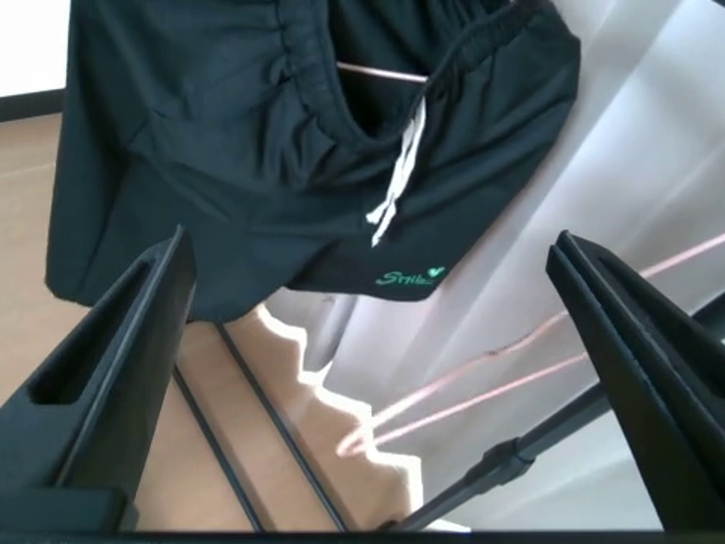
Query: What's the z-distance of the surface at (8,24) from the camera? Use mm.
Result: approximately 1436 mm
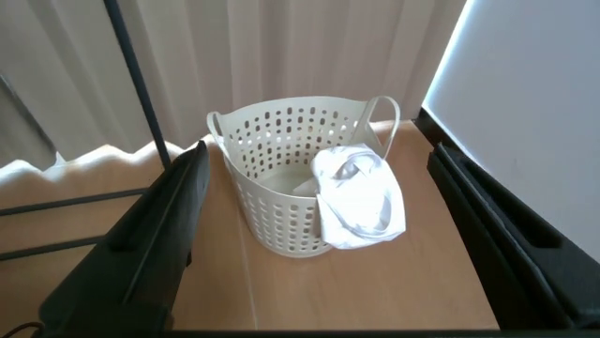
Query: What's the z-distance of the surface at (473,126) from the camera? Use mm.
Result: approximately 1067 mm
